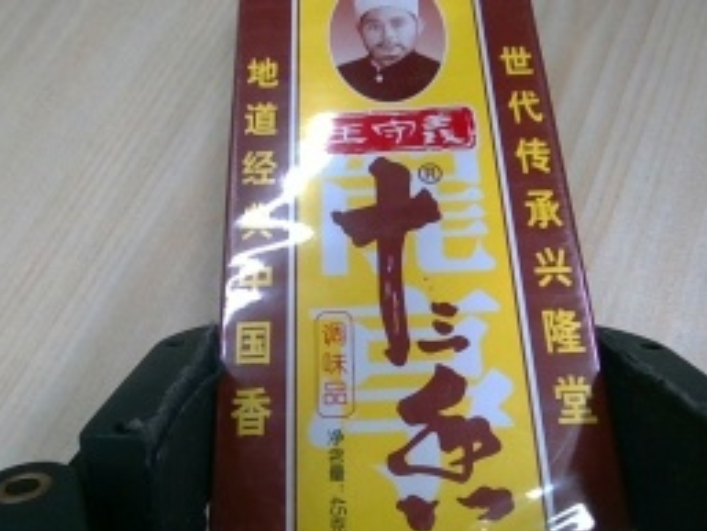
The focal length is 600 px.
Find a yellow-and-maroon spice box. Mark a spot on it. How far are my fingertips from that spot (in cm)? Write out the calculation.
Where the fingertips would meet: at (403, 370), depth ≈ 11.4 cm
Yellow-and-maroon spice box: at (408, 276), depth ≈ 8.5 cm
Forward = object depth − fingertip depth = 8.5 − 11.4 = -2.9 cm
Right of the fingertips ≈ -0.2 cm
Down from the fingertips ≈ -1.5 cm
Distance = √(forward² + right² + down²) = √((-2.9)² + (-0.2)² + (-1.5)²) = 3.3 cm
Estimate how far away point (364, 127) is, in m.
0.10
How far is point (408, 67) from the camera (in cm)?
10.5
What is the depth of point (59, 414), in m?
0.11
